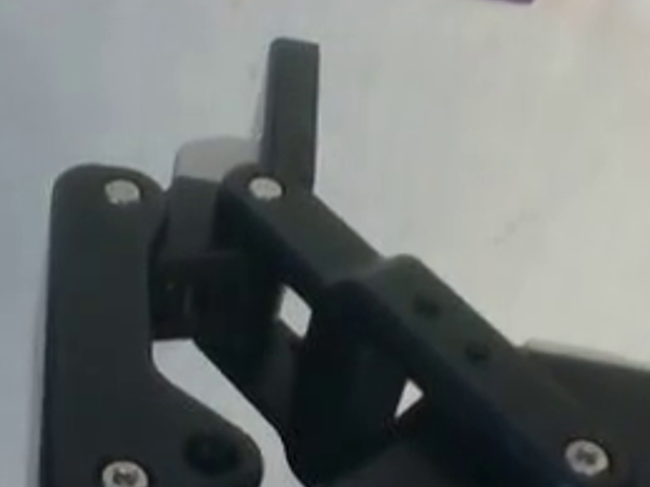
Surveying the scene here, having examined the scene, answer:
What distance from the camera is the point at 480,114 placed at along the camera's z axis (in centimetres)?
39.0

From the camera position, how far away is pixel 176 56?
0.381 metres

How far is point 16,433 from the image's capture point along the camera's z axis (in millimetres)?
450

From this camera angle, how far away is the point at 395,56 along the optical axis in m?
0.381

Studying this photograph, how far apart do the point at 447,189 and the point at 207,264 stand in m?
0.229

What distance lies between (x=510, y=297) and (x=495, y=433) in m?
0.285

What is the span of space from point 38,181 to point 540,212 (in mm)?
132

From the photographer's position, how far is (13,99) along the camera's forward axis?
15.27 inches

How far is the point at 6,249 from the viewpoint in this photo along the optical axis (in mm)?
414

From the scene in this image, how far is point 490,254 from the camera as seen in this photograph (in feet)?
1.360

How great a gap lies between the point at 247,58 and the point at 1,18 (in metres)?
0.060

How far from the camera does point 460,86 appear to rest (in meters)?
0.386

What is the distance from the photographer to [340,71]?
1.258ft

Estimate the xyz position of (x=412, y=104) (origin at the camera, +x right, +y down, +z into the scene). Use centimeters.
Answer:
(2.2, -3.5, 38.9)

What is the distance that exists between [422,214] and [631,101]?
6.1 centimetres

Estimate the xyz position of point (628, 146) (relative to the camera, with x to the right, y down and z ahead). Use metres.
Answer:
(0.078, -0.025, 0.396)

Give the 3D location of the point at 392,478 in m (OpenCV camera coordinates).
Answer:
(0.006, 0.022, 0.143)
